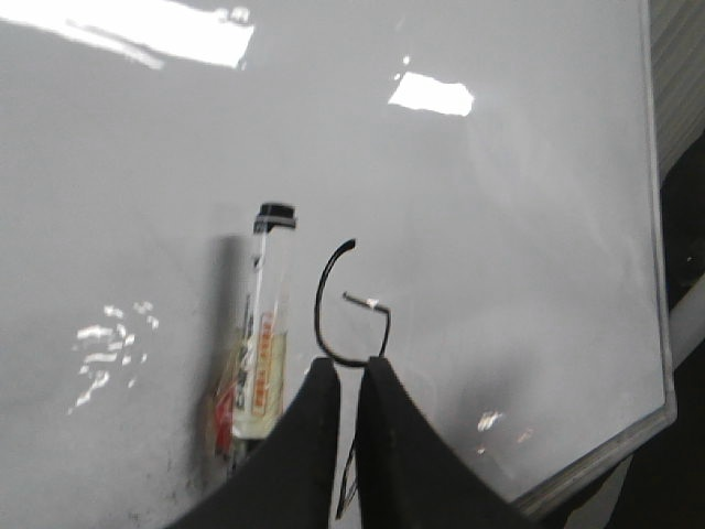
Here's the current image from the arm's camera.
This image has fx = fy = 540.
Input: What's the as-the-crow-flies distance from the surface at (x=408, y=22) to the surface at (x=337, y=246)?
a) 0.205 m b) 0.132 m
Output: b
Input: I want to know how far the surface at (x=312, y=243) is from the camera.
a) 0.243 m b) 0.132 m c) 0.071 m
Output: a
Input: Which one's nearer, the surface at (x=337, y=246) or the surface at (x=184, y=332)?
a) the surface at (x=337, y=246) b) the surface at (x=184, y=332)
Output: b
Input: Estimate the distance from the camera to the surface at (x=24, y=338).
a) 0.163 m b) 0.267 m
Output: a
